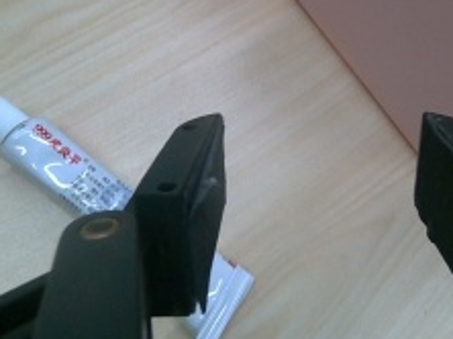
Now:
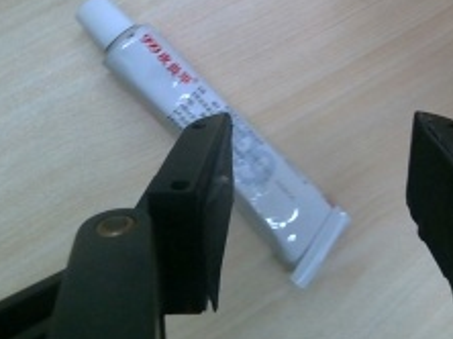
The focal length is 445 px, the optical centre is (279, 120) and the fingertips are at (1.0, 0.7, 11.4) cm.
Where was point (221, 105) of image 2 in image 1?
[111, 180]
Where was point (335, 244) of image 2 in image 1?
[244, 307]
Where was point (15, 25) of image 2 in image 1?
out of view
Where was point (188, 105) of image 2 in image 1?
[79, 183]
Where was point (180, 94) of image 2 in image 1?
[71, 174]
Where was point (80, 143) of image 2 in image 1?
out of view
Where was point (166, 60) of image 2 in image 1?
[57, 144]
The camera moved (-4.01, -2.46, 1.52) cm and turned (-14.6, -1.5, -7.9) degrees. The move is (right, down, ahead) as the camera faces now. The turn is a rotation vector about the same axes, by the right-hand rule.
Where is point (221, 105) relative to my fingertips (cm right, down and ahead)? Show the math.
Match in image 1: (111, 180)
Lens distortion: small
With the camera's turn undone = (111, 180) rotated by (14.6, 1.5, 7.9) degrees = (125, 43)
Disparity in x = 125 − 221 = -96 px
Pixels from centre = 125 − 279 = -154 px
Depth = (focal length × move right − pixels from centre × move ahead) / disparity = (445 × (-4.01) − (-154) × 1.52) / (-96) = (-1784.45 − (-234.08)) / (-96) = -1550.37 / (-96) = 16.1 cm
Right of the camera = (x − centre x) × depth / focal length = (221 − 279) × 16.1 / 445 = -2.1 cm
Down from the camera = (y − centre y) × depth / focal length = (105 − 120) × 16.1 / 445 = -0.5 cm
Offset = (right, down, depth) − fingertips = (-2.1, -0.5, 16.1) − (1.0, 0.7, 11.4) = (-3.1, -1.2, 4.7) cm
Is that point where the fingertips would close? no
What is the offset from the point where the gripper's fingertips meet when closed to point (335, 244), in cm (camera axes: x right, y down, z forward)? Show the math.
Match in image 1: (244, 307)
Lens distortion: small
With the camera's turn undone = (244, 307) rotated by (14.6, 1.5, 7.9) degrees = (242, 179)
Disparity in x = 242 − 335 = -93 px
Pixels from centre = 242 − 279 = -37 px
Depth = (focal length × move right − pixels from centre × move ahead) / disparity = (445 × (-4.01) − (-37) × 1.52) / (-93) = (-1784.45 − (-56.24)) / (-93) = -1728.21 / (-93) = 18.6 cm
Right of the camera = (x − centre x) × depth / focal length = (335 − 279) × 18.6 / 445 = 2.3 cm
Down from the camera = (y − centre y) × depth / focal length = (244 − 120) × 18.6 / 445 = 5.2 cm
Offset = (right, down, depth) − fingertips = (2.3, 5.2, 18.6) − (1.0, 0.7, 11.4) = (1.3, 4.5, 7.2) cm
Is that point where the fingertips would close? no
